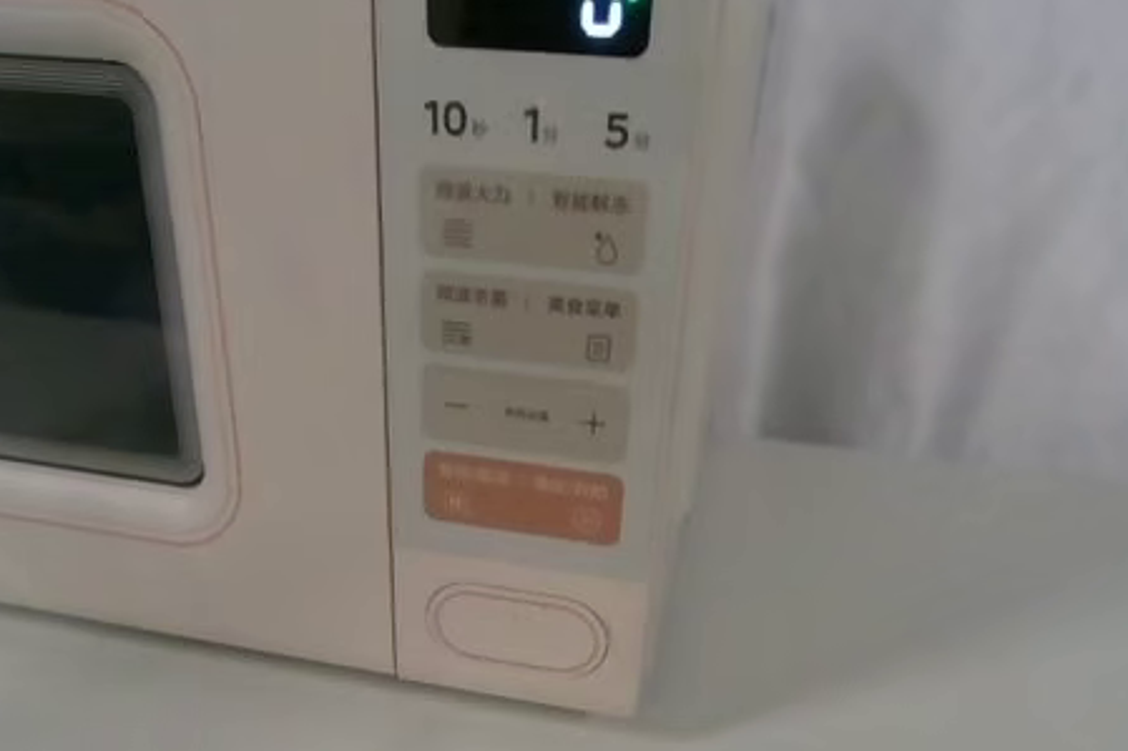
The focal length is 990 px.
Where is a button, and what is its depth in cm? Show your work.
Pixel: (498, 626)
Edges: (427, 614), (608, 644)
Span in the image = √((608 − 427)² + (644 − 614)²) = 183 px
Physical span ≈ 5.7 cm
Depth = focal length × physical span ÷ span in the image = 990 × 5.7 ÷ 183 = 30.8 cm
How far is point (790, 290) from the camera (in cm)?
58.2
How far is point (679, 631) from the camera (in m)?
0.38
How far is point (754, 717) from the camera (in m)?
0.34
